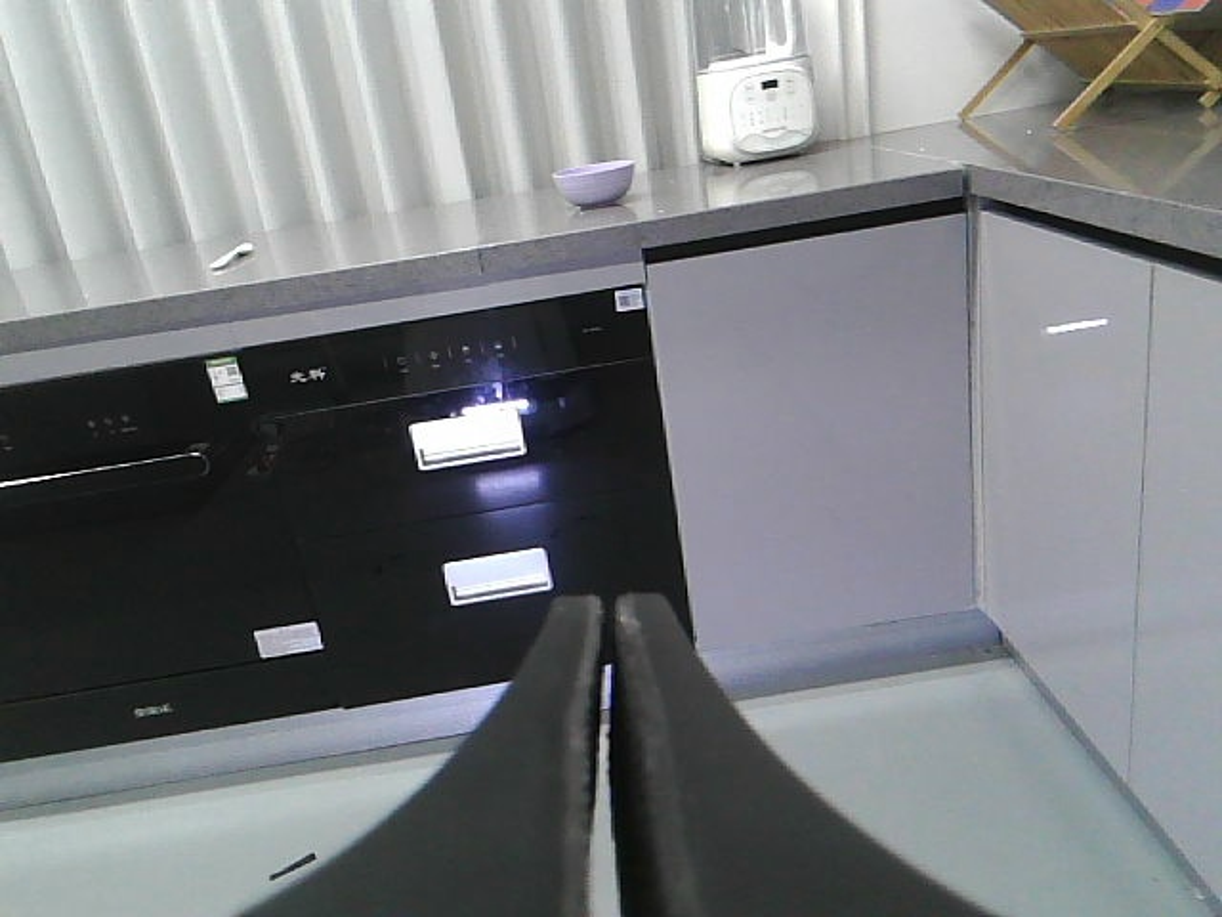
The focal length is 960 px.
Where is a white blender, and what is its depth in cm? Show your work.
Pixel: (753, 62)
Endpoints: (695, 83), (812, 76)
Size in the image = sqrt((812 - 695)**2 + (83 - 76)**2) = 117 px
Real size ~ 21.1 cm
Depth = focal length * real size / size in the image = 960 * 21.1 / 117 = 173.1 cm
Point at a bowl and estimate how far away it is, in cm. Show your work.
Pixel: (600, 182)
Endpoints: (559, 190), (631, 179)
Size in the image = sqrt((631 - 559)**2 + (190 - 179)**2) = 73 px
Real size ~ 11.3 cm
Depth = focal length * real size / size in the image = 960 * 11.3 / 73 = 148.6 cm
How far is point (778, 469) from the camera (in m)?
1.512
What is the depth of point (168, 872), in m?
1.459
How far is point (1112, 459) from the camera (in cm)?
109.0
